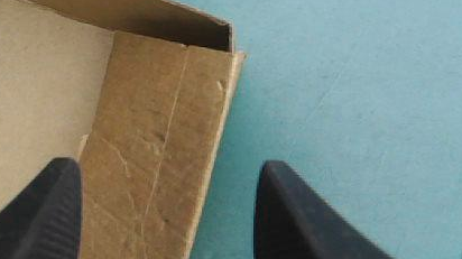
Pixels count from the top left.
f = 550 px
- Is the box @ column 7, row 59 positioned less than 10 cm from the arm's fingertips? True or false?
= False.
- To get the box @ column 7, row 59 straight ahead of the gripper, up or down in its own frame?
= Down.
